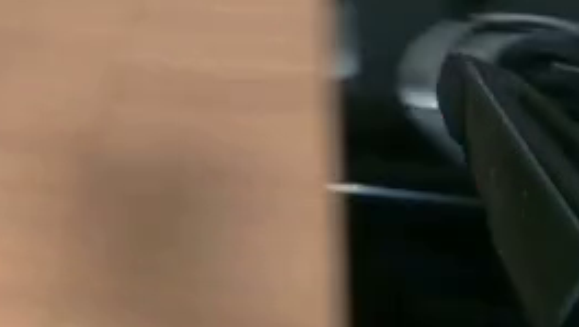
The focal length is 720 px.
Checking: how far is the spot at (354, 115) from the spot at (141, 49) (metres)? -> 0.217 metres
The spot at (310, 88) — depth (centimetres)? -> 69.5 centimetres
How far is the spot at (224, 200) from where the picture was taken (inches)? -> 23.7 inches
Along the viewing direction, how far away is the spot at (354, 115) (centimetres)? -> 68.0 centimetres
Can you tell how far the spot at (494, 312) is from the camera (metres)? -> 0.576 metres
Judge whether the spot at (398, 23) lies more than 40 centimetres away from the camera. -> yes
